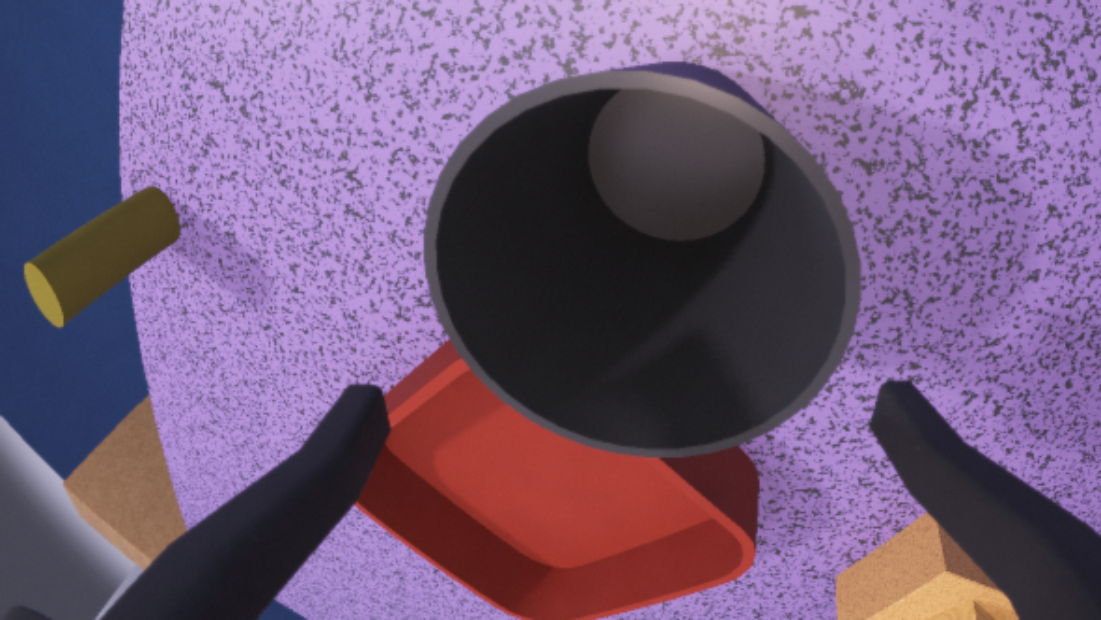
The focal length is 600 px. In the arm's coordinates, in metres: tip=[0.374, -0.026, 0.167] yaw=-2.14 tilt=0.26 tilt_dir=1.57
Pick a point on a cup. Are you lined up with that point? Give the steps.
Cup: pixel (642, 262)
Spot straight below the gripper: (685, 211)
Error right in the picture ≈ -0.011 m
Error up in the picture ≈ -0.012 m
Picture right, in the arm's axes = (cos(yaw), sin(yaw)) = (cos(-2.14), sin(-2.14)) = (-0.539, -0.842)
Picture up, in the arm's axes = (-sin(yaw), cos(yaw)) = (0.842, -0.539)
Move = error right × picture right + error up × picture up = -0.011 × (-0.539, -0.842) + (-0.012) × (0.842, -0.539) = (-0.004, 0.016) m
Goal = tip + move = (0.374, -0.026) + (-0.004, 0.016) = (0.370, -0.010) m
Distance to move = √((-0.004)² + 0.016²) = 0.016 m
Lined up (within 0.02 m)? 0.016 < 0.02, so yes
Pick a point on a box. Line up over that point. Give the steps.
Box: pixel (911, 585)
Spot straight below the gripper: (685, 211)
Error right in the picture ≈ 0.126 m
Error up in the picture ≈ -0.157 m
Picture right, in the arm's axes = (cos(yaw), sin(yaw)) = (cos(-2.14), sin(-2.14)) = (-0.539, -0.842)
Picture up, in the arm's axes = (-sin(yaw), cos(yaw)) = (0.842, -0.539)
Move = error right × picture right + error up × picture up = 0.126 × (-0.539, -0.842) + (-0.157) × (0.842, -0.539) = (-0.200, -0.021) m
Goal = tip + move = (0.374, -0.026) + (-0.200, -0.021) = (0.174, -0.047) m
Distance to move = √((-0.200)² + (-0.021)²) = 0.201 m
Lined up before moving (within 0.02 m)? 0.201 ≥ 0.02, so no
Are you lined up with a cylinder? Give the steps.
Cylinder: pixel (101, 254)
Spot straight below the gripper: (685, 211)
Error right in the picture ≈ -0.256 m
Error up in the picture ≈ -0.020 m
Picture right, in the arm's axes = (cos(yaw), sin(yaw)) = (cos(-2.14), sin(-2.14)) = (-0.539, -0.842)
Picture up, in the arm's axes = (-sin(yaw), cos(yaw)) = (0.842, -0.539)
Move = error right × picture right + error up × picture up = -0.256 × (-0.539, -0.842) + (-0.020) × (0.842, -0.539) = (0.121, 0.226) m
Goal = tip + move = (0.374, -0.026) + (0.121, 0.226) = (0.495, 0.200) m
Distance to move = √(0.121² + 0.226²) = 0.256 m
Lined up (within 0.02 m)? 0.256 ≥ 0.02, so no
